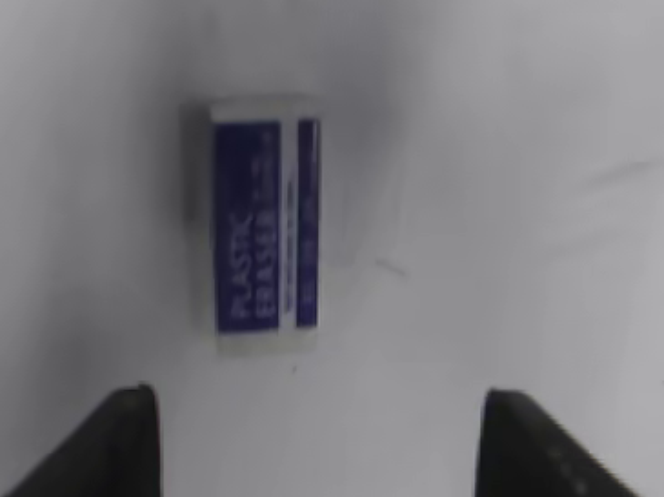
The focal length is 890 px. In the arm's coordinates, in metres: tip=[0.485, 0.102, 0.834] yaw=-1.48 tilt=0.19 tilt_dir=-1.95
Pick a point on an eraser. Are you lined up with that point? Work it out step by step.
Eraser: pixel (259, 219)
Where the gripper would land: (266, 267)
Gap right in the image ≈ -0.001 m
Gap up in the image ≈ 0.010 m
Image right, in the arm's axes = (cos(yaw), sin(yaw)) = (cos(-1.48), sin(-1.48)) = (0.091, -0.996)
Image up, in the arm's axes = (-sin(yaw), cos(yaw)) = (0.996, 0.091)
Move = gap right × image right + gap up × image up = -0.001 × (0.091, -0.996) + 0.010 × (0.996, 0.091) = (0.010, 0.002) m
Target = tip + move = (0.485, 0.102) + (0.010, 0.002) = (0.495, 0.104) m
Distance to move = √(0.010² + 0.002²) = 0.010 m
Lined up (within 0.02 m)? 0.010 < 0.02, so yes
